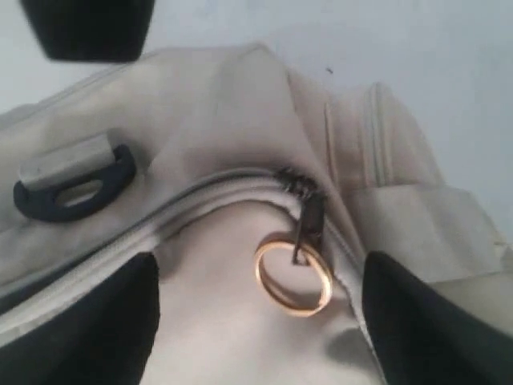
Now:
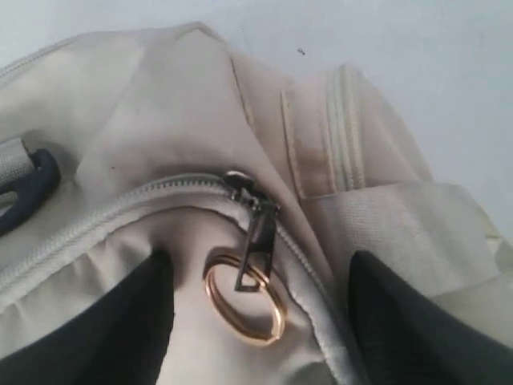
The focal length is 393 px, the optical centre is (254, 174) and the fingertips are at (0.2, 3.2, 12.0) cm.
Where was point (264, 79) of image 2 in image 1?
[311, 92]
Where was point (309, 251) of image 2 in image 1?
[348, 235]
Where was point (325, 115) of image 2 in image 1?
[362, 124]
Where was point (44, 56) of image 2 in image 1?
[129, 67]
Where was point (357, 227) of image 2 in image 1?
[384, 219]
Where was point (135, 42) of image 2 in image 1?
[210, 58]
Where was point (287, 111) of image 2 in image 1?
[330, 119]
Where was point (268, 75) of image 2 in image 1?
[314, 90]
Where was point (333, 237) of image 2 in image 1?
[365, 226]
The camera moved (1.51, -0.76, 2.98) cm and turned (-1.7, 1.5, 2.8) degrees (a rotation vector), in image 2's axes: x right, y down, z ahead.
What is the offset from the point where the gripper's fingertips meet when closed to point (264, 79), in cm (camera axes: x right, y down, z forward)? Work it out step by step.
Match in image 1: (311, 92)
Lens distortion: small
Corrected for the turn = (311, 92) rotated by (1.7, -1.5, -2.8) degrees = (297, 78)
Shift in x = 297 - 264 = 33 px
Pixels from centre = 297 - 254 = 43 px
Depth = (focal length * move right - pixels from centre * move ahead) / shift = (393 * 1.51 - 43 * 2.98) / 33 = (593.43 - 128.14) / 33 = 465.29 / 33 = 14.1 cm
Right of the camera = (x - centre x) * depth / focal length = (264 - 254) * 14.1 / 393 = 0.4 cm
Down from the camera = (y - centre y) * depth / focal length = (79 - 174) * 14.1 / 393 = -3.4 cm
From the fingertips = (right, down, depth) - fingertips = (0.4, -3.4, 14.1) - (0.2, 3.2, 12.0) = (0.2, -6.6, 2.1) cm
Would closing now pinch that exact spot? no
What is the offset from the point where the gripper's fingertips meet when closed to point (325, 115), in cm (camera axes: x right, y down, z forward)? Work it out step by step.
Match in image 1: (362, 124)
Lens distortion: small
Corrected for the turn = (362, 124) rotated by (1.7, -1.5, -2.8) degrees = (349, 108)
Shift in x = 349 - 325 = 24 px
Pixels from centre = 349 - 254 = 95 px
Depth = (focal length * move right - pixels from centre * move ahead) / shift = (393 * 1.51 - 95 * 2.98) / 24 = (593.43 - 283.1) / 24 = 310.33 / 24 = 12.9 cm
Right of the camera = (x - centre x) * depth / focal length = (325 - 254) * 12.9 / 393 = 2.3 cm
Down from the camera = (y - centre y) * depth / focal length = (115 - 174) * 12.9 / 393 = -1.9 cm
From the fingertips = (right, down, depth) - fingertips = (2.3, -1.9, 12.9) - (0.2, 3.2, 12.0) = (2.1, -5.1, 0.9) cm
Would closing now pinch that exact spot? no
